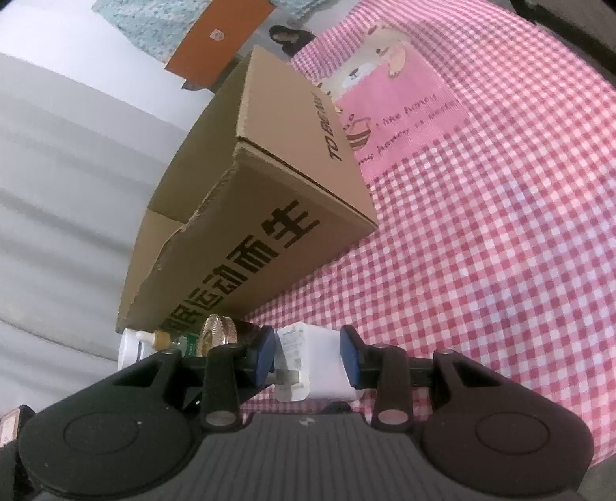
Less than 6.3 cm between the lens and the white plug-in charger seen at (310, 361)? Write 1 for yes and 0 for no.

0

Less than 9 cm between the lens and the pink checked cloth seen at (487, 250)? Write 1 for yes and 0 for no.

0

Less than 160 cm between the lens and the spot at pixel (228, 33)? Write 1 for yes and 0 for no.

1

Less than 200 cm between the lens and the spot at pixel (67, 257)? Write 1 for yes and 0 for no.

1

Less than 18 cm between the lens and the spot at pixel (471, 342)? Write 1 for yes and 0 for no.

1

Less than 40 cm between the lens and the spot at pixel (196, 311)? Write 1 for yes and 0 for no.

1

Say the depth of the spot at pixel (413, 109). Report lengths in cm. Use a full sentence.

In this image, the depth of the spot at pixel (413, 109) is roughly 21.3 cm.

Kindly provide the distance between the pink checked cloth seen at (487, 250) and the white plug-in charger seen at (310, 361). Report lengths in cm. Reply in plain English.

Straight-line distance, the pink checked cloth seen at (487, 250) to the white plug-in charger seen at (310, 361): 10.8 cm.

